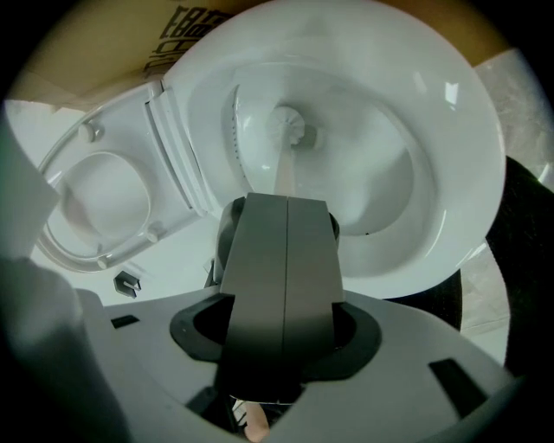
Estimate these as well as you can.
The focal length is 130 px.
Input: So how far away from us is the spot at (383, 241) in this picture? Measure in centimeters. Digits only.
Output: 14.1
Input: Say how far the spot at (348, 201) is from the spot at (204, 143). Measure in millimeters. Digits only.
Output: 335
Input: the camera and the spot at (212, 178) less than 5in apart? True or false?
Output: False.
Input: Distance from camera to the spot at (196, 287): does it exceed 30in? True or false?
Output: True.
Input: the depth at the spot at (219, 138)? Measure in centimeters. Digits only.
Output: 25.9
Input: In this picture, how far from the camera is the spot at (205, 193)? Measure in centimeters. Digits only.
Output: 31.5
